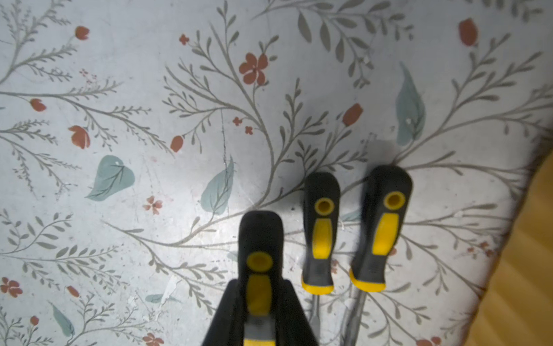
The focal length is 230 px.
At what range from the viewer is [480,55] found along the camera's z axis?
0.095 metres

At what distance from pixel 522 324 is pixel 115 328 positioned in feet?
0.745

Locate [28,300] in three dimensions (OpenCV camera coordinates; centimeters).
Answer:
(-17.6, 8.4, 15.3)

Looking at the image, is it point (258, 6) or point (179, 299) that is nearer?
point (258, 6)

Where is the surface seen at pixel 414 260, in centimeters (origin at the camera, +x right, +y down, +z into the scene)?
(7.3, 4.3, 12.8)

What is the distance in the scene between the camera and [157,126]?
10.9cm

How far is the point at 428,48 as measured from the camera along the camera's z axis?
0.094 m

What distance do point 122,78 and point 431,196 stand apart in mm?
158

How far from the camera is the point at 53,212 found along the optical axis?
128 mm

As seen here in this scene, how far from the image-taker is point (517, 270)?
0.110 metres

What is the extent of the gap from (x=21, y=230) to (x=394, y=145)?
0.220 metres

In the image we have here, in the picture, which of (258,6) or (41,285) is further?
(41,285)

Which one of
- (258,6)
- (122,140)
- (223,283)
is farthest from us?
(223,283)

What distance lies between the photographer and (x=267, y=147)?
11.0 cm

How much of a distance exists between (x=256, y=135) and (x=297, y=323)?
0.072 metres

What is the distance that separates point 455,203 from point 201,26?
0.141 metres

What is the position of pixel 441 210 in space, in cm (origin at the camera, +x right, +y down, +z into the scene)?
(8.1, 1.7, 11.8)

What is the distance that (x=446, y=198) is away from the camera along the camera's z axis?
11.6 cm

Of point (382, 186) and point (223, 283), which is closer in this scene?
point (382, 186)

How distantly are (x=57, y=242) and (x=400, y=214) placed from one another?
0.195 meters

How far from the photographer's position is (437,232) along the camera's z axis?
12.2 cm

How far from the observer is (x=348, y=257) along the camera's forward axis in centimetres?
12.9

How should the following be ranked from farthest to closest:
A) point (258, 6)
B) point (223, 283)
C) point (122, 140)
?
1. point (223, 283)
2. point (122, 140)
3. point (258, 6)
